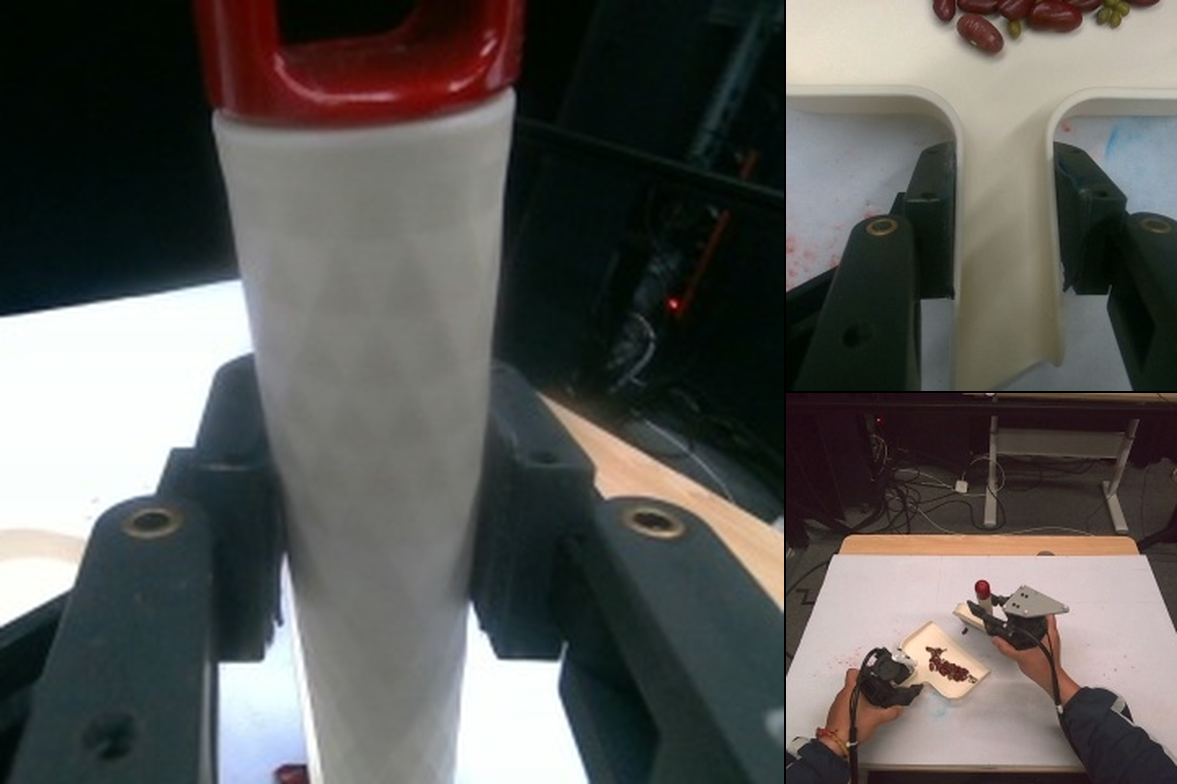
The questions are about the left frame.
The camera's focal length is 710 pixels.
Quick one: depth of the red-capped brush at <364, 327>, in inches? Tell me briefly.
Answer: From the viewpoint of this photo, the red-capped brush at <364, 327> is 2.6 inches away.
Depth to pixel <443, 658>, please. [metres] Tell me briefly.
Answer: Seen from the camera, pixel <443, 658> lies at a depth of 0.094 metres.
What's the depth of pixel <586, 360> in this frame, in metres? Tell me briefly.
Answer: Looking through the camera, pixel <586, 360> is about 1.750 metres away.
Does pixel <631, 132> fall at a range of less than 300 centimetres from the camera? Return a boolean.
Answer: true
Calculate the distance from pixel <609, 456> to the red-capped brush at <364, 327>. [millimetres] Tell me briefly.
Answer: The estimated distance from the red-capped brush at <364, 327> to pixel <609, 456> is 418 millimetres.
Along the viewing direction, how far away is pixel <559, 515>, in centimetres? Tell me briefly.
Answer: Seen from the camera, pixel <559, 515> lies at a depth of 8.2 centimetres.
